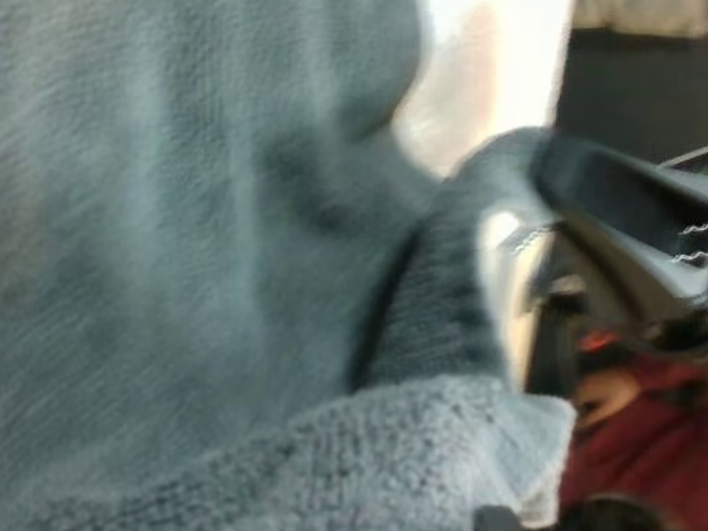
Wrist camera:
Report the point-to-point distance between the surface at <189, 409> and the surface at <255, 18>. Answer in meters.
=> 0.069 metres
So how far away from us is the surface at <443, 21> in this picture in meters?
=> 0.353 metres
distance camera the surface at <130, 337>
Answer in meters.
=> 0.133 metres
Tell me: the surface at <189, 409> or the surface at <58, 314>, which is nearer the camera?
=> the surface at <58, 314>
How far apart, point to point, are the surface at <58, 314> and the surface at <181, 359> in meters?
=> 0.029 metres
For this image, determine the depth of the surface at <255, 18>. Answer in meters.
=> 0.144 metres
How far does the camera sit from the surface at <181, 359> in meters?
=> 0.145 metres
